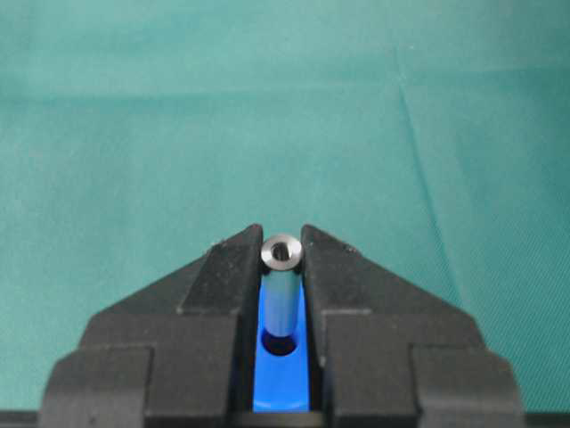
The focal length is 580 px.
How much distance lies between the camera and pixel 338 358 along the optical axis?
0.09 m

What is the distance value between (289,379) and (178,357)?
123 millimetres

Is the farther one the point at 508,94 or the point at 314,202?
the point at 508,94

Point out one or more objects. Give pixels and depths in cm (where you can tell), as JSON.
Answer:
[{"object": "shaft", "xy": [280, 294]}, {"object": "blue block", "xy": [280, 378], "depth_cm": 20.0}]

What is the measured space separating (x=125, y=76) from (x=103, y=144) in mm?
49

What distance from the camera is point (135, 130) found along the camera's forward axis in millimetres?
311

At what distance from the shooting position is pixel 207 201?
289 millimetres

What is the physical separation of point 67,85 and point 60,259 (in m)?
0.11

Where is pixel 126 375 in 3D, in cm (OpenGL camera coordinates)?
(-2.1, -2.1, -7.9)

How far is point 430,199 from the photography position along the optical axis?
0.29 metres

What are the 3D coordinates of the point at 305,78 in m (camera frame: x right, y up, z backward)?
(0.014, 0.083, -0.335)

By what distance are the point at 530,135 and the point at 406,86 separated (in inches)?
2.88

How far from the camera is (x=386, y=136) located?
31.3 cm

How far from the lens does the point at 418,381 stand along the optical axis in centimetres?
7.9

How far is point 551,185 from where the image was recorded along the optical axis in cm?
30.0

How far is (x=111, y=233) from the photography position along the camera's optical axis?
10.96 inches

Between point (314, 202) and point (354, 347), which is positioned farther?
point (314, 202)

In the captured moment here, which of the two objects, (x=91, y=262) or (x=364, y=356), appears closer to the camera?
(x=364, y=356)
